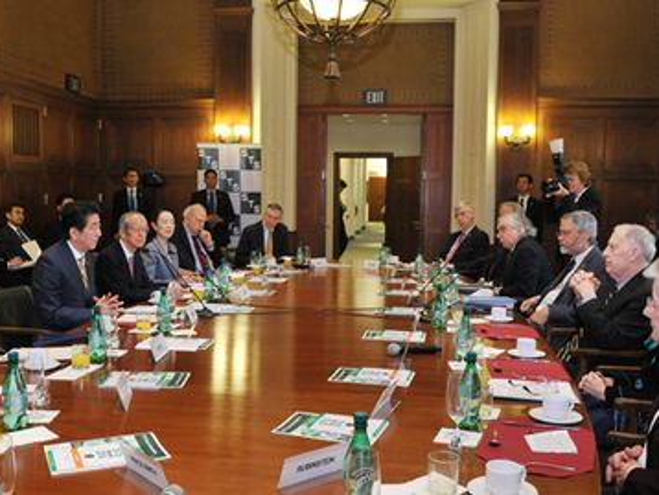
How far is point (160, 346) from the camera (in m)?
3.185
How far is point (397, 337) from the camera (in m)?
3.734
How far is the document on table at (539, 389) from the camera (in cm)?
270.7
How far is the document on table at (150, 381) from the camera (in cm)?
284.2
